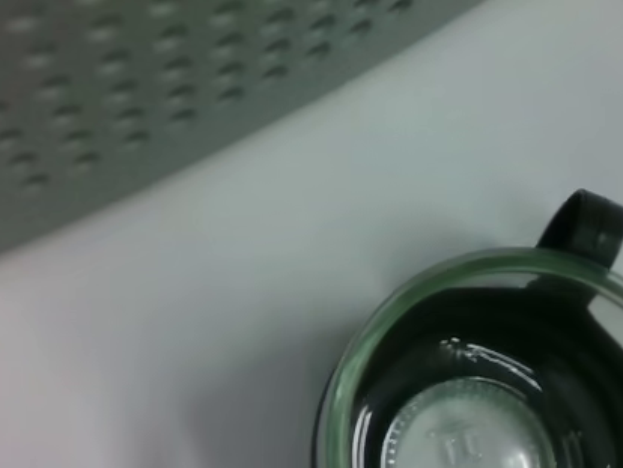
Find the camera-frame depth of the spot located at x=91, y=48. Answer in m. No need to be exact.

0.15

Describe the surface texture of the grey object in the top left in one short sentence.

It is covered in rows of small dimples or bumps.

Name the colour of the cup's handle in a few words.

Black or very dark

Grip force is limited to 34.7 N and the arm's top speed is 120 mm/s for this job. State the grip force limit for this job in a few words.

34.7 N

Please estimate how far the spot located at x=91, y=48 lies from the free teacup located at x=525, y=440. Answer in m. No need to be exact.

0.12

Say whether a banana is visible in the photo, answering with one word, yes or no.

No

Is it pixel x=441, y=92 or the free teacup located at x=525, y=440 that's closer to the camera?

free teacup located at x=525, y=440

